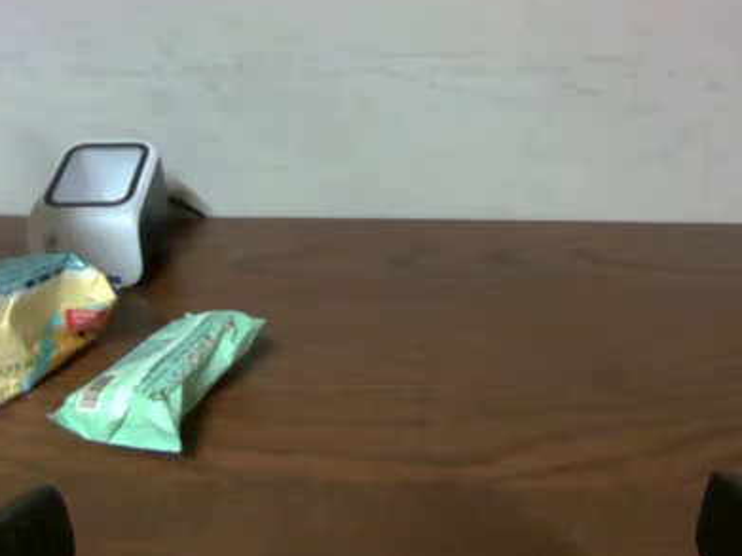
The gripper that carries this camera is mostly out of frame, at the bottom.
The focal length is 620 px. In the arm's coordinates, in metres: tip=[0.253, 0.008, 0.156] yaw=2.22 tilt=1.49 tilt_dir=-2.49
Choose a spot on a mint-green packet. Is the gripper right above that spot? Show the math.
Mint-green packet: pixel (124, 410)
Spot straight below the gripper: below the image
Gap right in the image ≈ -0.137 m
Gap up in the image ≈ 0.193 m
Image right, in the arm's axes = (cos(yaw), sin(yaw)) = (cos(2.22), sin(2.22)) = (-0.605, 0.797)
Image up, in the arm's axes = (-sin(yaw), cos(yaw)) = (-0.797, -0.605)
Move = gap right * image right + gap up * image up = -0.137 * (-0.605, 0.797) + 0.193 * (-0.797, -0.605) = (-0.071, -0.226) m
Goal = tip + move = (0.253, 0.008) + (-0.071, -0.226) = (0.182, -0.218) m
Length of the move = sqrt((-0.071)^2 + (-0.226)^2) = 0.237 m
Lined up (within 0.02 m)? 0.237 >= 0.02, so no
